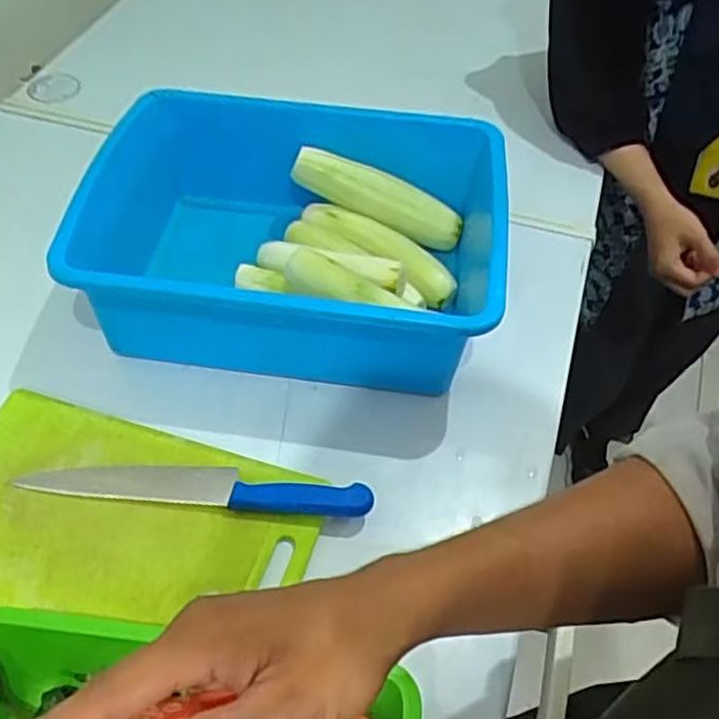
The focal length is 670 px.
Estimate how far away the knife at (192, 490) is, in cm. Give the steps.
Edge pixels: (22, 476), (373, 506)
True size parallel to the image plane ≈ 30.9 cm
Size in pixels = √((373 − 22)² + (506 − 476)²) = 352 px
Depth = focal length × true size ÷ size in pixels = 670 × 30.9 ÷ 352 = 58.8 cm
